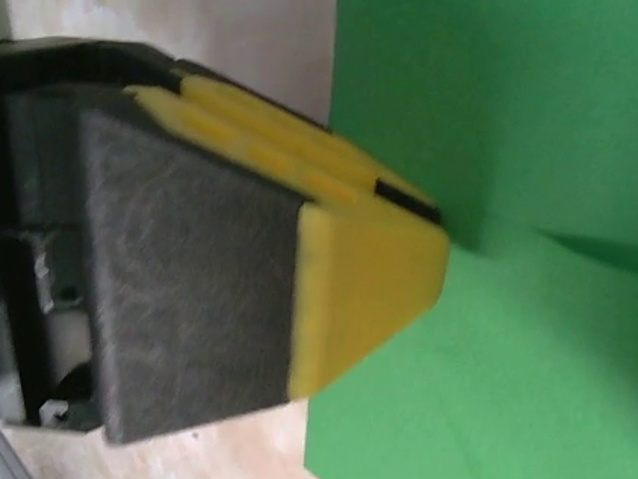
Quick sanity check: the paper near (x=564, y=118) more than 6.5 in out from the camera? No.
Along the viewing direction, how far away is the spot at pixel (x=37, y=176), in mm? 92 mm.
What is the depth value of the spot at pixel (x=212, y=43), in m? 0.188 m.
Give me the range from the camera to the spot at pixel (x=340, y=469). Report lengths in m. 0.171 m.
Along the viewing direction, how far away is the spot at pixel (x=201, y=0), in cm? 18.9 cm.
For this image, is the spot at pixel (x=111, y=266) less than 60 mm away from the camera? No.
